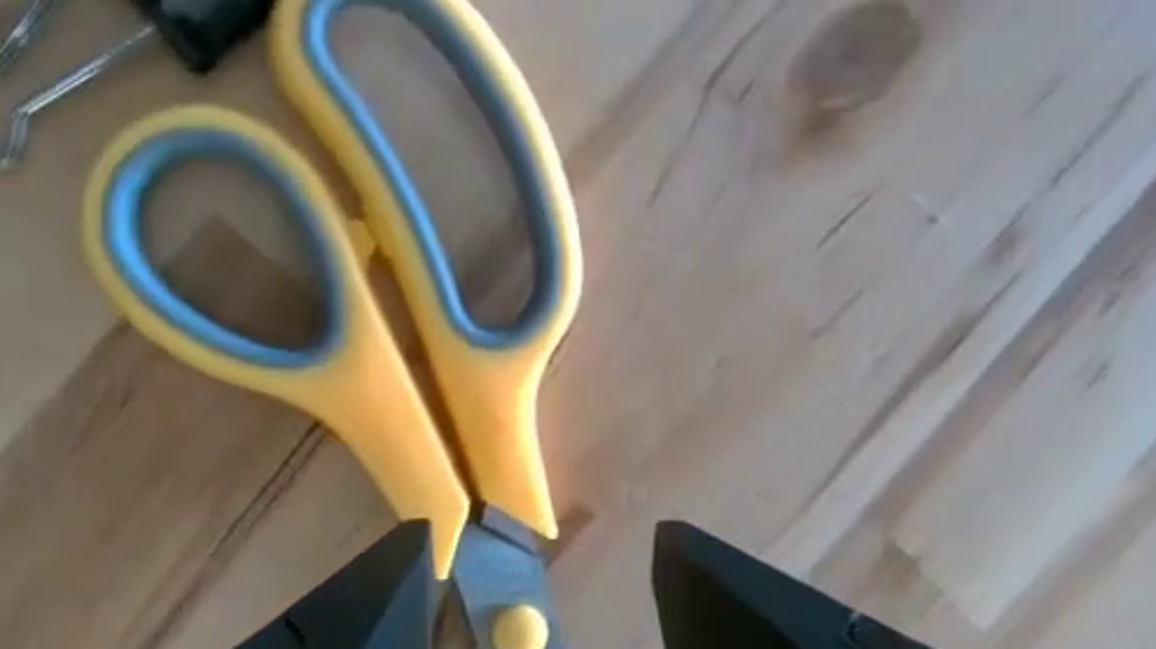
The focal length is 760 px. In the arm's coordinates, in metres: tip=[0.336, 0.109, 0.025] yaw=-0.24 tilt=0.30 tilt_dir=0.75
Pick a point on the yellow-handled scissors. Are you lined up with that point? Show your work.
Yellow-handled scissors: at (479, 393)
Spot straight below the gripper: (518, 509)
Offset right in the picture ≈ -0.007 m
Offset up in the picture ≈ 0.021 m
Picture right, in the arm's axes = (cos(yaw), sin(yaw)) = (cos(-0.24), sin(-0.24)) = (0.971, -0.238)
Picture up, in the arm's axes = (-sin(yaw), cos(yaw)) = (0.238, 0.971)
Move = offset right × picture right + offset up × picture up = -0.007 × (0.971, -0.238) + 0.021 × (0.238, 0.971) = (-0.002, 0.022) m
Goal = tip + move = (0.336, 0.109) + (-0.002, 0.022) = (0.334, 0.131) m
Length of the move = √((-0.002)² + 0.022²) = 0.022 m
Lined up (within 0.02 m)? 0.022 ≥ 0.02, so no
